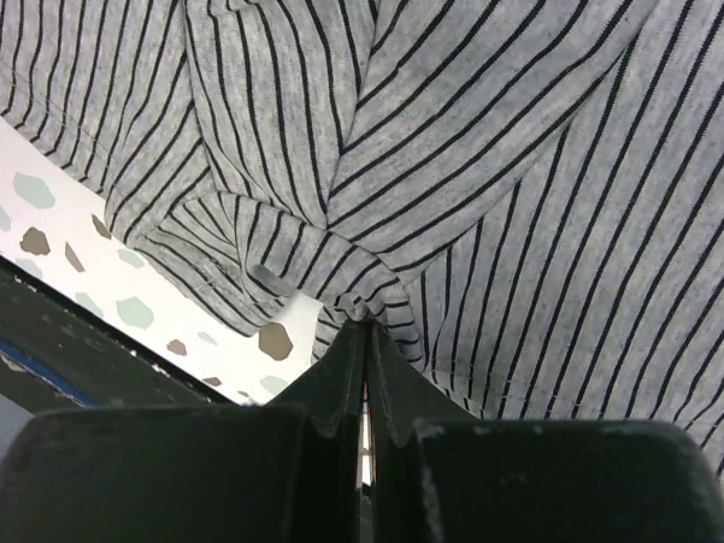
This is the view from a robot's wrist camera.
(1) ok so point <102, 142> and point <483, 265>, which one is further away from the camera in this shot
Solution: Point <102, 142>.
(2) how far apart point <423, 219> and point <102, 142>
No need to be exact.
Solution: Roughly 0.11 m.
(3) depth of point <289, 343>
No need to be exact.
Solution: Roughly 0.17 m.
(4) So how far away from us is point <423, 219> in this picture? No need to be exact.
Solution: Roughly 0.12 m.
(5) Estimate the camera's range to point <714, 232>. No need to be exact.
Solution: Roughly 0.10 m.
